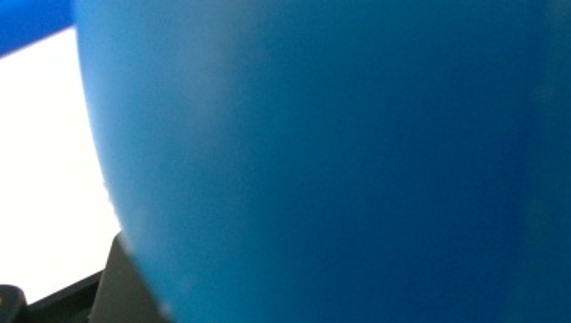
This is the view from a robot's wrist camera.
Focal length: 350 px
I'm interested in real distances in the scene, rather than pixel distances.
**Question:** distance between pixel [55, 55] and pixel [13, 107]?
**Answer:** 6.9 cm

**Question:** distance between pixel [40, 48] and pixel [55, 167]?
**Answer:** 15.8 cm

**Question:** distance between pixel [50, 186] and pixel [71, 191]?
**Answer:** 1.6 cm

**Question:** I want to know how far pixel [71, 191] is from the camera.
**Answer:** 22.5 cm

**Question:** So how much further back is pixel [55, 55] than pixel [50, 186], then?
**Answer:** 8.9 cm

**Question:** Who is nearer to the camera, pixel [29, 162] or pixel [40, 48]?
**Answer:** pixel [29, 162]

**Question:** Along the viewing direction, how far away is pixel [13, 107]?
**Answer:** 27.7 cm

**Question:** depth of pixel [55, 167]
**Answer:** 23.8 cm

